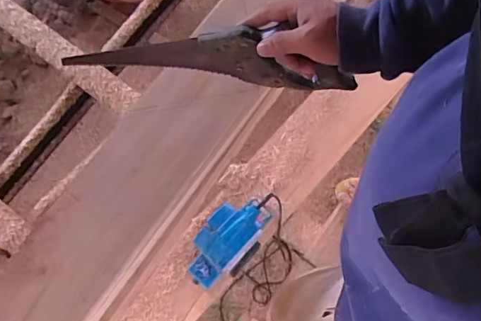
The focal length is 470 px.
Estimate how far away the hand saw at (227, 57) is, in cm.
55.0
